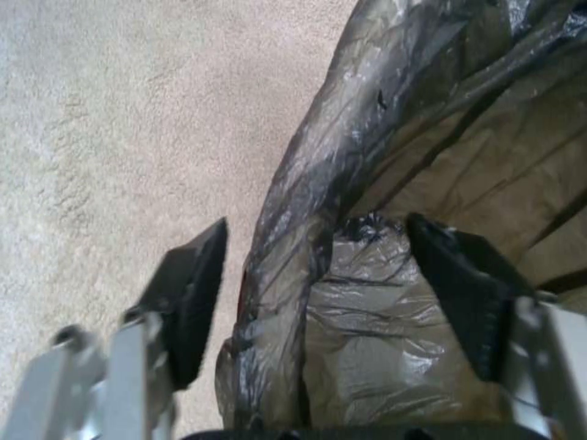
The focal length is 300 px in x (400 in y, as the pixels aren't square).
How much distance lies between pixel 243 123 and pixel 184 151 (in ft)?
0.232

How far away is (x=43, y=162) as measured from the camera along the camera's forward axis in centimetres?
31.4

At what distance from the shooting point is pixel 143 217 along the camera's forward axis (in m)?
0.320

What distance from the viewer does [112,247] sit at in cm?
31.1

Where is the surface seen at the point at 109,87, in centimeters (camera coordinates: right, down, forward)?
(-20.8, -11.6, 33.4)

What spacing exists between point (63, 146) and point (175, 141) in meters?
0.117

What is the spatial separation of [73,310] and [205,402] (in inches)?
6.09

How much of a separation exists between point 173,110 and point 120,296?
16.3cm

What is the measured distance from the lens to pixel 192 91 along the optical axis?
348 mm

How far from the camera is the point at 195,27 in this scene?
1.173 feet

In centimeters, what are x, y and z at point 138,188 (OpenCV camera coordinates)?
(-16.8, -2.9, 32.3)

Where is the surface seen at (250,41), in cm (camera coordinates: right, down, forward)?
(-5.2, -16.9, 36.7)

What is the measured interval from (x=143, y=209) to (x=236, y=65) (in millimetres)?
166

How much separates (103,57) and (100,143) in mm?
77

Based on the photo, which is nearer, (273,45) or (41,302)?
(41,302)

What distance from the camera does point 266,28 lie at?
1.224 ft

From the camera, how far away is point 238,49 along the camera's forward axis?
0.363 m

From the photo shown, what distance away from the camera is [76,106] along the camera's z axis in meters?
0.326

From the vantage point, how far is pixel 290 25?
38.2 centimetres
